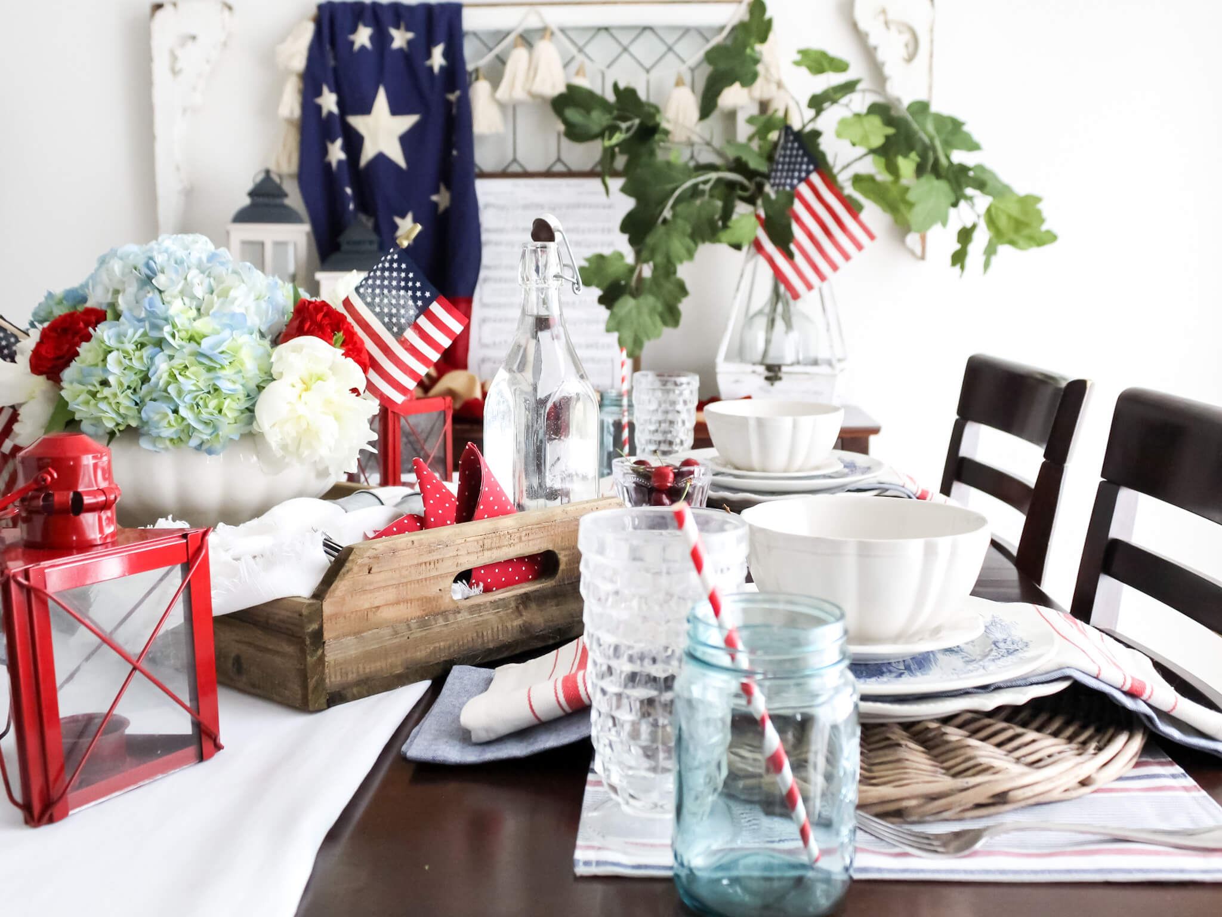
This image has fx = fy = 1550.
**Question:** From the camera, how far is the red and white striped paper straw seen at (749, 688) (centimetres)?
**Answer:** 72.3cm

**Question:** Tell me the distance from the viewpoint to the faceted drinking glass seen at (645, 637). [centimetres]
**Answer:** 81.7cm

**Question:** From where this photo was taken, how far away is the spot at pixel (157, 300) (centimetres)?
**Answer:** 113.6cm

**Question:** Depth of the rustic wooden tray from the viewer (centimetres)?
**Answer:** 100.6cm

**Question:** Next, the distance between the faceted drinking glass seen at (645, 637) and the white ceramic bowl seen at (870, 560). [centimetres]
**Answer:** 13.5cm

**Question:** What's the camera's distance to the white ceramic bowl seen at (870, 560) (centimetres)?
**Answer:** 85.5cm

